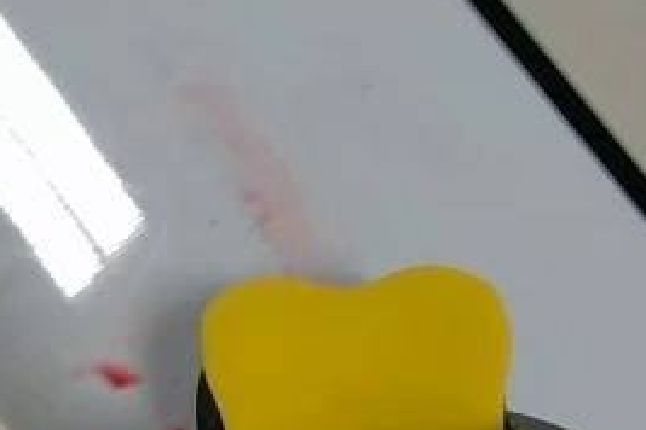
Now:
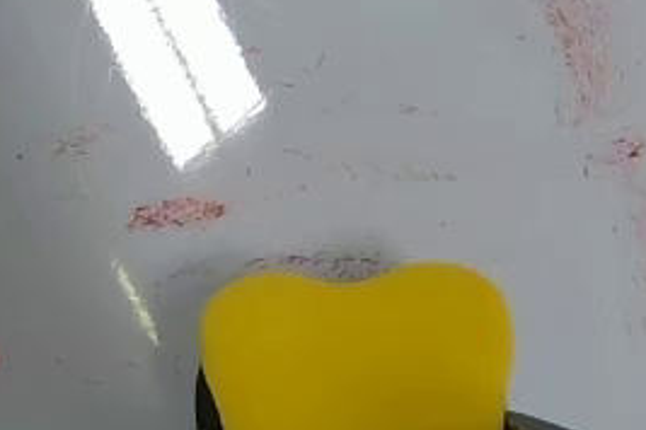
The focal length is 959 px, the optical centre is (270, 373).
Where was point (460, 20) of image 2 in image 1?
[167, 209]
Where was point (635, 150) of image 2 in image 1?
hidden
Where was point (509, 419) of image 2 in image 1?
on the gripper
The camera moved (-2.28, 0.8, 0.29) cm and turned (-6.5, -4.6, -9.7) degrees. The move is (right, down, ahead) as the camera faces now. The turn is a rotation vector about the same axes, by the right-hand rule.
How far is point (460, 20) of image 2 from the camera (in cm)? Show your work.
In image 1: (167, 209)
Lens distortion: small
With the camera's turn undone = (167, 209) rotated by (6.5, 4.6, 9.7) degrees = (281, 87)
Disparity in x = 281 - 460 = -179 px
Pixels from centre = 281 - 270 = 11 px
Depth = (focal length * move right - pixels from centre * move ahead) / disparity = (959 * (-2.28) - 11 * 0.29) / (-179) = (-2186.52 - 3.19) / (-179) = -2189.71 / (-179) = 12.2 cm
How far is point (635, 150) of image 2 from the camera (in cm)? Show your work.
In image 1: hidden, so can't triangulate
Depth ~ 12.5 cm
